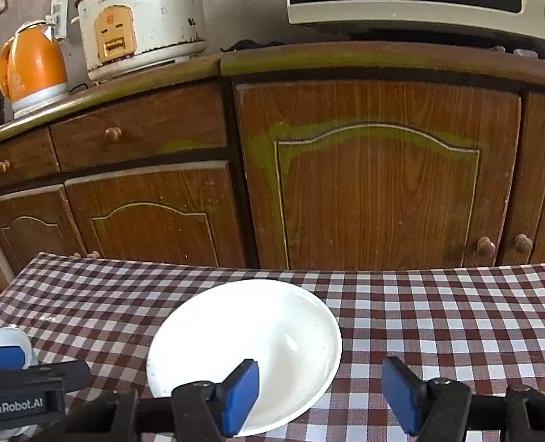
the point at (171, 192) range from camera = 22.8 inches.
the point at (533, 185) range from camera = 15.3 inches.
the point at (26, 203) range from camera = 27.0 inches.
the point at (63, 246) range from camera = 28.0 inches.
the point at (241, 164) range from camera = 20.9 inches.
the point at (254, 212) range from camera = 21.2 inches.
the point at (243, 170) depth = 21.0 inches.
